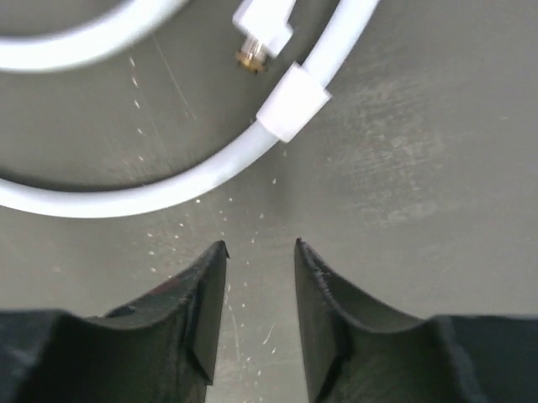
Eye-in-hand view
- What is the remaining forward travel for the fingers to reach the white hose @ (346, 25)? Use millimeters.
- 63 millimeters.
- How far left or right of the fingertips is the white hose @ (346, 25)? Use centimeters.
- 3.6 centimeters to the right.
